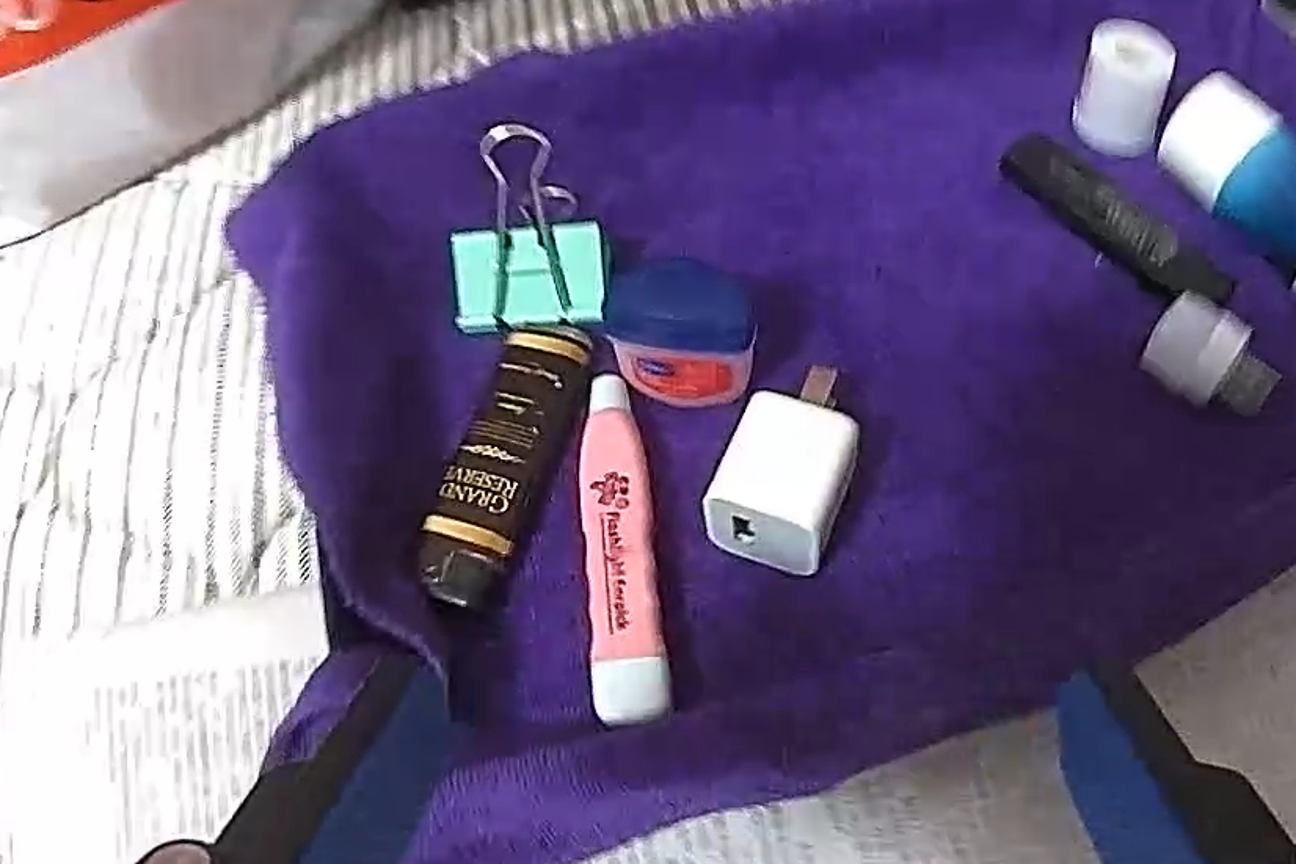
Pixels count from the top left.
Q1. Which of the white plug at (782, 477) or the purple towel at (1044, 513) could be photographed in full against the smaller backdrop?
A1. The white plug

Q2. If claim one is that the white plug at (782, 477) is narrower than the purple towel at (1044, 513) and claim two is that the white plug at (782, 477) is wider than the purple towel at (1044, 513), which is accurate, claim one or claim two?
A2. Claim one

Q3. To push the purple towel at (1044, 513) aside, should the gripper travel along the left or right part of the frame?
A3. Right

